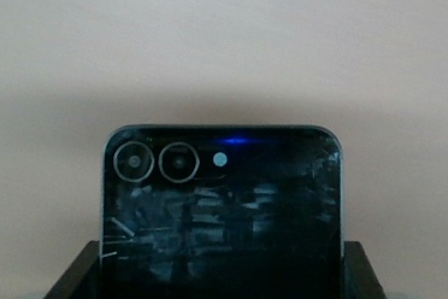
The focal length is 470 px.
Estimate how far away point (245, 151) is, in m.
0.138
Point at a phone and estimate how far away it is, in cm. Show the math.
Location: (220, 245)
Opposite edges: (100, 245), (342, 245)
Span in the image = 342 - 100 = 242 px
Actual span ≈ 7.1 cm
Distance = focal length * actual span / span in the image = 470 * 7.1 / 242 = 13.8 cm
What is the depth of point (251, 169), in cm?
13.8
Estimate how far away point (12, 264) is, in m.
0.233
